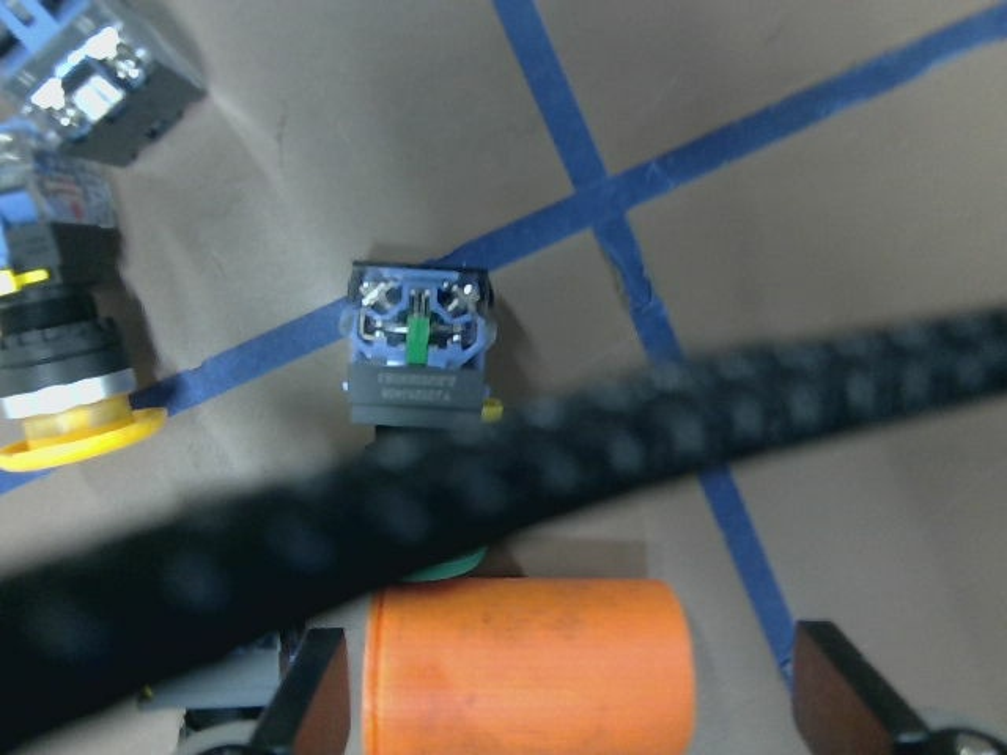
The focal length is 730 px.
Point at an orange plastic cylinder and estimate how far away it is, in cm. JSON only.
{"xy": [488, 667], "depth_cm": 18.4}
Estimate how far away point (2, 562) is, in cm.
20.6
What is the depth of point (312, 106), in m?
0.193
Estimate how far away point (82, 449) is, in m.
0.173
